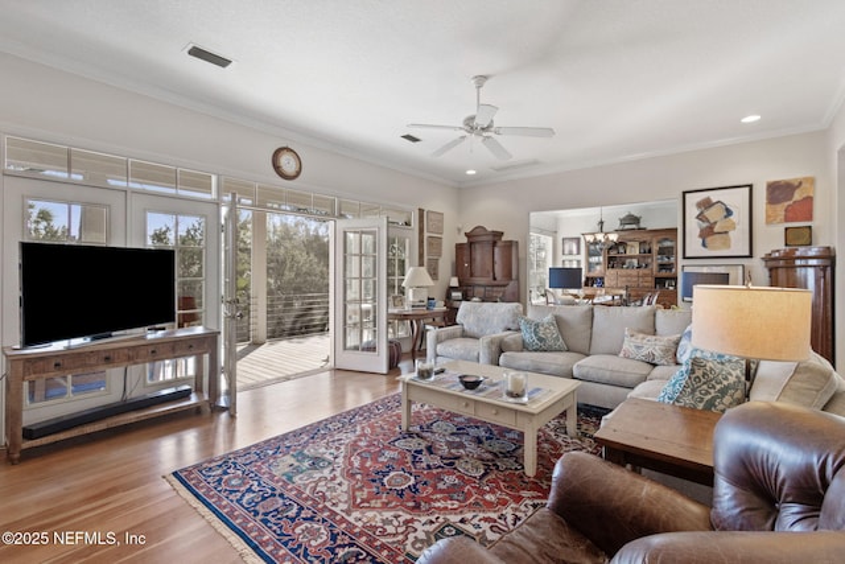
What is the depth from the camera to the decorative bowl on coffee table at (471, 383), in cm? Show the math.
Edge pixels: (458, 377), (484, 380)
True size across the view ≈ 18.4 cm
Size in the image = √((484 - 458)² + (380 - 377)²) = 26 px
Focal length ≈ 410 px
Distance = focal length × true size / size in the image = 410 × 18.4 / 26 = 290.2 cm
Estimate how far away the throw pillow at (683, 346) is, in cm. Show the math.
Edge pixels: (689, 324), (680, 364)
True size across the view ≈ 34.4 cm
Size in the image = √((689 - 680)² + (364 - 324)²) = 41 px
Distance = focal length × true size / size in the image = 410 × 34.4 / 41 = 344.0 cm
